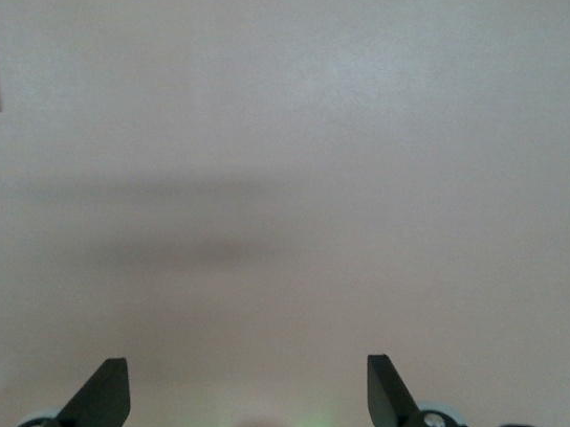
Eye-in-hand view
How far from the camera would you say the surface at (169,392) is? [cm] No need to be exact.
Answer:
It's roughly 70 centimeters from the lens.
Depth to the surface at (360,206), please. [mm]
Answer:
Roughly 621 millimeters from the viewpoint.
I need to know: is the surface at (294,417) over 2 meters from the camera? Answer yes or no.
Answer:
No.
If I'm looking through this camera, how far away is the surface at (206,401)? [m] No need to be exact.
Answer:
Maybe 0.70 meters.
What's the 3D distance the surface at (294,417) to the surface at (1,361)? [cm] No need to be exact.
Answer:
My estimate is 52 centimeters.
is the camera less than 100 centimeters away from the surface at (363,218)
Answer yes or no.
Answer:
Yes.
